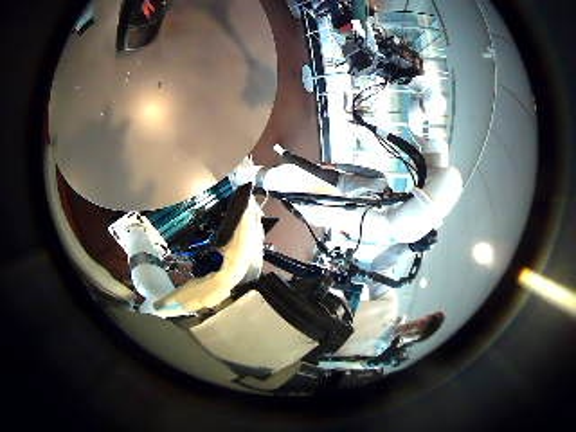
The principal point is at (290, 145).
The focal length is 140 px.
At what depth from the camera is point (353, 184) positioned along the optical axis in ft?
4.213

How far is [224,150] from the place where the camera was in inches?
15.26

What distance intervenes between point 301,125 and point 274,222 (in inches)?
86.74

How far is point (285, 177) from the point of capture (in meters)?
0.369

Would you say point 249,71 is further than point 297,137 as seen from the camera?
No

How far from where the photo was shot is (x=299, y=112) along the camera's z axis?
8.035 feet

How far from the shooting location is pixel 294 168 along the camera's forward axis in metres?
0.385

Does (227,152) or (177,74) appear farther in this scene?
(227,152)

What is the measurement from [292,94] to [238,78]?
192.9cm

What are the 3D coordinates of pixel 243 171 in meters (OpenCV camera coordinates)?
(-0.170, 0.095, 0.482)

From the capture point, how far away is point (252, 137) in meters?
0.487

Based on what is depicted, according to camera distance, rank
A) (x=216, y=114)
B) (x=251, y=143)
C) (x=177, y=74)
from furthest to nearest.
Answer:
(x=251, y=143) > (x=216, y=114) > (x=177, y=74)

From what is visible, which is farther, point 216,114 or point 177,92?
point 216,114

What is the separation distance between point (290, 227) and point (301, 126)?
1.916m

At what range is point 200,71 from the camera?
0.298 metres

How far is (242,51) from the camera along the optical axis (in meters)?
0.408

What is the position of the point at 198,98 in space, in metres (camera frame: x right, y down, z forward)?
(-0.242, -0.128, 0.307)

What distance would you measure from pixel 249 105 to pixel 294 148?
74.48 inches

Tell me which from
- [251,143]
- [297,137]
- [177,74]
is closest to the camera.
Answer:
[177,74]

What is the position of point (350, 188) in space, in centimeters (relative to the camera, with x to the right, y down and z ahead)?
(61.1, 42.8, 128.7)

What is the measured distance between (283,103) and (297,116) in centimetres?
47.4

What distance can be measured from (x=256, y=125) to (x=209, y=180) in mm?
255

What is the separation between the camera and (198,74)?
29.6cm
